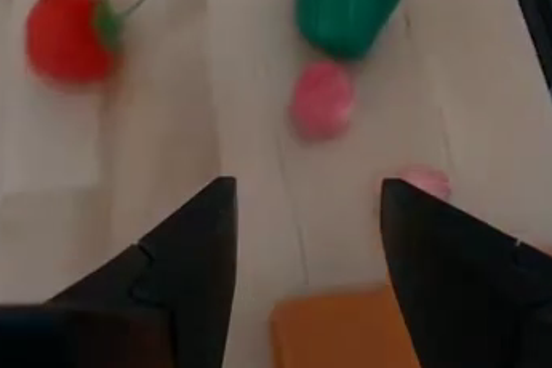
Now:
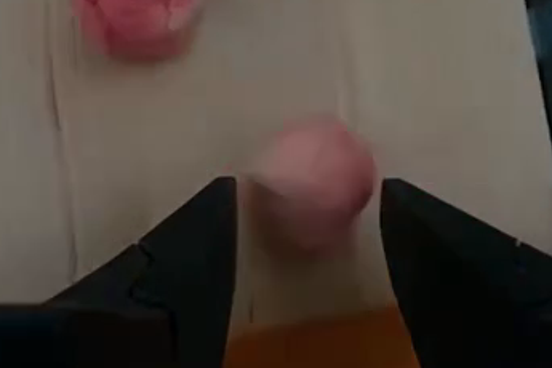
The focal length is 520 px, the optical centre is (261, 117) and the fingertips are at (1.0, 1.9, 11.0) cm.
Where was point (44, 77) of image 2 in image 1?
[274, 151]
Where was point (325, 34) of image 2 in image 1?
[425, 115]
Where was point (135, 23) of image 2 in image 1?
[324, 117]
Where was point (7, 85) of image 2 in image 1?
[256, 157]
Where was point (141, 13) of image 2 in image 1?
[327, 112]
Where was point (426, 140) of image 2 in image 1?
[493, 171]
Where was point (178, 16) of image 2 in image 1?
[345, 113]
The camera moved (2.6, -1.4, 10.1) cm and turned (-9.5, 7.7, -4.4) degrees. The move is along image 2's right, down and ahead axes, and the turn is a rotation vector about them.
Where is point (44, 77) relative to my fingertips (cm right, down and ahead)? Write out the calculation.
In image 1: (274, 151)
Lens distortion: small
Without the rotation = (274, 151) rotated by (9.5, -7.7, 4.4) degrees = (204, 63)
Shift in x = 204 − 44 = 160 px
Pixels from centre = 204 − 261 = -57 px
Depth = (focal length × move right − pixels from centre × move ahead) / shift = (520 × 2.6 − (-57) × 10.1) / 160 = (1352 − (-575.7)) / 160 = 1927.7 / 160 = 12.0 cm
Right of the camera = (x − centre x) × depth / focal length = (44 − 261) × 12.0 / 520 = -5.0 cm
Down from the camera = (y − centre y) × depth / focal length = (77 − 117) × 12.0 / 520 = -0.9 cm
From the fingertips = (right, down, depth) − fingertips = (-5.0, -0.9, 12.0) − (1.0, 1.9, 11.0) = (-6.0, -2.8, 1.0) cm
Between the fingers? no
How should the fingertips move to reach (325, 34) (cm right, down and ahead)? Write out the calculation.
In image 1: (425, 115)
Lens distortion: small
Without the rotation = (425, 115) rotated by (9.5, -7.7, 4.4) degrees = (355, 39)
Shift in x = 355 − 325 = 30 px
Pixels from centre = 355 − 261 = 94 px
Depth = (focal length × move right − pixels from centre × move ahead) / shift = (520 × 2.6 − 94 × 10.1) / 30 = (1352 − 949.4) / 30 = 402.6 / 30 = 13.4 cm
Right of the camera = (x − centre x) × depth / focal length = (325 − 261) × 13.4 / 520 = 1.6 cm
Down from the camera = (y − centre y) × depth / focal length = (34 − 117) × 13.4 / 520 = -2.1 cm
From the fingertips = (right, down, depth) − fingertips = (1.6, -2.1, 13.4) − (1.0, 1.9, 11.0) = (0.6, -4.0, 2.4) cm
Between the fingers? no
